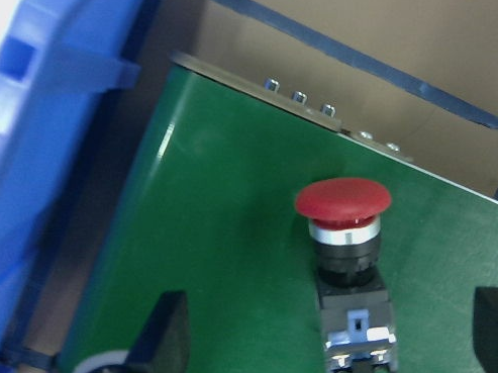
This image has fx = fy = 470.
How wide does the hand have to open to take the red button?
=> 0.9 inches
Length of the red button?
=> 1.7 inches
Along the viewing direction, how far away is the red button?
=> 8.1 inches
